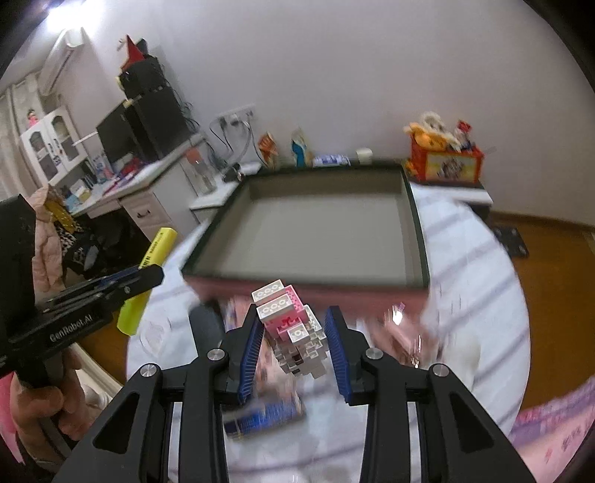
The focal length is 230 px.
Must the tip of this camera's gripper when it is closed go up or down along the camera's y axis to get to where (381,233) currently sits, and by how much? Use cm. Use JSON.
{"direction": "up", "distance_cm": 6.6}

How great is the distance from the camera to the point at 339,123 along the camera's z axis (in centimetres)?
98.5

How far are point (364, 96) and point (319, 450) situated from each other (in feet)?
3.90

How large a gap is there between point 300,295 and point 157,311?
229mm

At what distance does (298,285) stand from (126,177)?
1321 millimetres

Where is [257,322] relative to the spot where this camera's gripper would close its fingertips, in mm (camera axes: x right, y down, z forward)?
(-18, -5, -25)

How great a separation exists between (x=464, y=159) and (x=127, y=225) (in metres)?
2.15

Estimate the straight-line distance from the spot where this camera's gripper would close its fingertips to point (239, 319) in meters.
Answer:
0.11

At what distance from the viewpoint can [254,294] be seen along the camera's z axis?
0.12 metres

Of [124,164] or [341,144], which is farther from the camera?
[124,164]

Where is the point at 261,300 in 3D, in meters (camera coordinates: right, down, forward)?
(-0.016, 0.023, 0.113)

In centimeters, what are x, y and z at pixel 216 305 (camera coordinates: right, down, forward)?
(-9.8, 6.5, 27.7)

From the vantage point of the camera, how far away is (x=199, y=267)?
297 mm

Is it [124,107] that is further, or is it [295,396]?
[124,107]

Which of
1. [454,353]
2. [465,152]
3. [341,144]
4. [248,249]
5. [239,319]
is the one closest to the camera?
[454,353]

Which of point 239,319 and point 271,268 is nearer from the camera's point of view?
point 239,319

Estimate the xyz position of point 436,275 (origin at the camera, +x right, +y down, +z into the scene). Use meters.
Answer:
(0.167, 0.024, 0.231)

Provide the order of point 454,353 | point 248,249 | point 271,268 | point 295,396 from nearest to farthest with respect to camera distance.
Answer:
point 454,353, point 295,396, point 271,268, point 248,249

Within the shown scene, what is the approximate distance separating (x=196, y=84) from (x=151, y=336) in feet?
4.22

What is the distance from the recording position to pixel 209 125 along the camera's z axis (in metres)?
1.12

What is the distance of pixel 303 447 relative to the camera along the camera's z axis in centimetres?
14.9

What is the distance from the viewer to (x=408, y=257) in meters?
0.25

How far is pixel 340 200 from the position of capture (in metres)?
0.36

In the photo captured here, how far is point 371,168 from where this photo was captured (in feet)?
1.09

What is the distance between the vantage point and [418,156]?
0.82m

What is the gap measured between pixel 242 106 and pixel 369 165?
100.7 cm

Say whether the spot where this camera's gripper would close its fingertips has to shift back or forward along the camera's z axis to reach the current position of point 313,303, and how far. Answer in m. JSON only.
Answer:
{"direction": "forward", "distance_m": 0.093}
